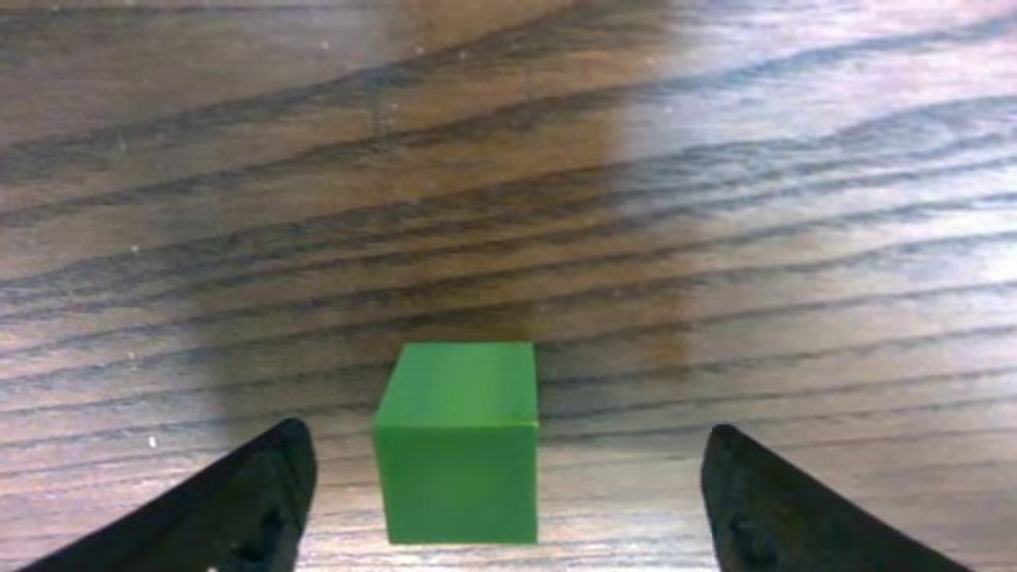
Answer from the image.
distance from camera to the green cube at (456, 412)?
About 8.4cm

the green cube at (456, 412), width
About 2.5cm

